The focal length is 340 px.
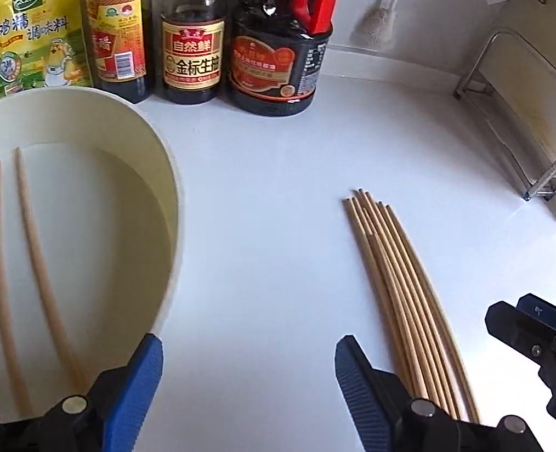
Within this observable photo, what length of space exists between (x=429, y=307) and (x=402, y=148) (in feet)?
0.620

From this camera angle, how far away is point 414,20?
1.215 feet

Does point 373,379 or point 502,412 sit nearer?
point 373,379

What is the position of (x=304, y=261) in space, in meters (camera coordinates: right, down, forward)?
(0.020, 0.027, 0.261)

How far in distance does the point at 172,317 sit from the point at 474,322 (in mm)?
257

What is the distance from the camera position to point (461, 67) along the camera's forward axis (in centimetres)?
44.8

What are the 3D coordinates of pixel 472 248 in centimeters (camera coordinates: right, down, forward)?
(20.2, 1.9, 30.6)

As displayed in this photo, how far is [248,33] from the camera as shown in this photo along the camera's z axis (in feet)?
0.904

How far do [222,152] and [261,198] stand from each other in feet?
0.209

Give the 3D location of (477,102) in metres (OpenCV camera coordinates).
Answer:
(0.326, -0.204, 0.450)

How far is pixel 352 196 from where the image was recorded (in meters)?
0.308

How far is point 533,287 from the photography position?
299 mm

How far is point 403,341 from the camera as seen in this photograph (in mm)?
230

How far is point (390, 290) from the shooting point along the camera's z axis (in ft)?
0.824

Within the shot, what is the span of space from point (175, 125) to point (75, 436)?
0.310 m

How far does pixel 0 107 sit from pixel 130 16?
0.463 ft

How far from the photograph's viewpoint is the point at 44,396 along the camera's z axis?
0.481ft

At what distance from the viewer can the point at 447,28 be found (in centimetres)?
38.5

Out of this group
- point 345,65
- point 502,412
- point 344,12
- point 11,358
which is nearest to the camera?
point 11,358

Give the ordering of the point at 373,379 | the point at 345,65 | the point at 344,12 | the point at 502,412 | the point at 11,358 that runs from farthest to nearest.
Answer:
the point at 345,65 > the point at 344,12 > the point at 502,412 > the point at 11,358 > the point at 373,379

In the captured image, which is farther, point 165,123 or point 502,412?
point 165,123

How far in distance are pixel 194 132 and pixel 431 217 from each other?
25.1cm

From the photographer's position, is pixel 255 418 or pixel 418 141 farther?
pixel 418 141
